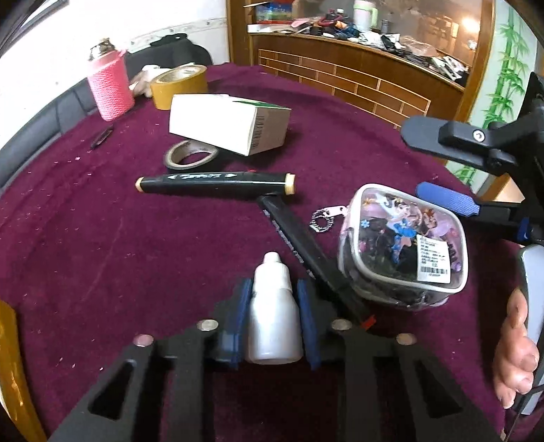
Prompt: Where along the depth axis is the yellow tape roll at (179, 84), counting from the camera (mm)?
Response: 281 mm

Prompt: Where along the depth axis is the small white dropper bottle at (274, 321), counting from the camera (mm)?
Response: 88 mm

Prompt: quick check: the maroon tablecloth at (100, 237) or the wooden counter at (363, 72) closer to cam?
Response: the maroon tablecloth

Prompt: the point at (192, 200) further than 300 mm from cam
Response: no

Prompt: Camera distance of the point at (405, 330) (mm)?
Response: 106 mm

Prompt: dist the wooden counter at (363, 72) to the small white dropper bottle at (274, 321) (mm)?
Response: 908 mm

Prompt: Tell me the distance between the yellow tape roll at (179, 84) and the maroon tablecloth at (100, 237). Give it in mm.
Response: 272 mm

